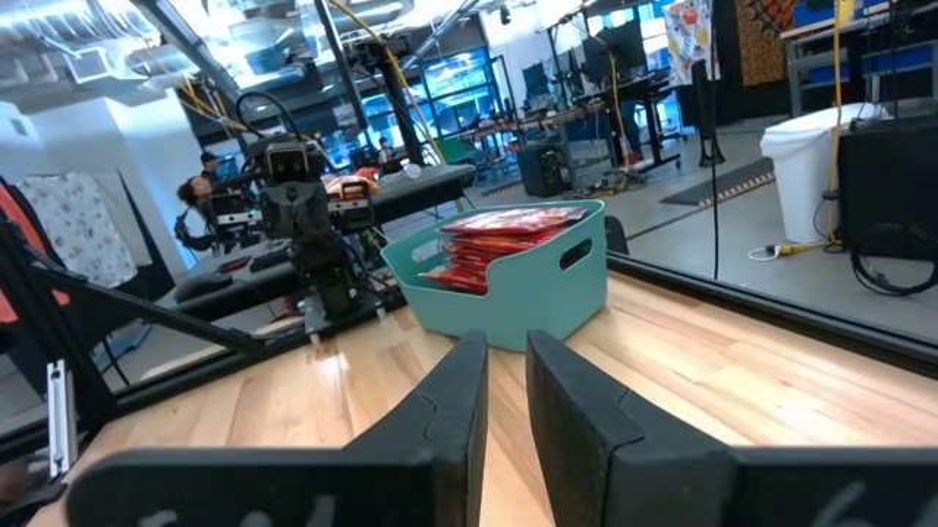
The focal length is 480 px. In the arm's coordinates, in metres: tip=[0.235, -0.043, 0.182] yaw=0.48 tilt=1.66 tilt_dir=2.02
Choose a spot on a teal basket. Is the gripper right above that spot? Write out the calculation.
Teal basket: at (545, 297)
Spot straight below the gripper: below the image
Error right in the image: about 0.038 m
Error up in the image: about 0.350 m
Image right, in the arm's axes = (cos(yaw), sin(yaw)) = (cos(0.48), sin(0.48)) = (0.887, 0.462)
Image up, in the arm's axes = (-sin(yaw), cos(yaw)) = (-0.462, 0.887)
Move = error right * image right + error up * image up = 0.038 * (0.887, 0.462) + 0.350 * (-0.462, 0.887) = (-0.128, 0.328) m
Target = tip + move = (0.235, -0.043) + (-0.128, 0.328) = (0.107, 0.285) m
Length of the move = sqrt((-0.128)^2 + 0.328^2) = 0.352 m
Lined up (within 0.02 m)? 0.352 >= 0.02, so no
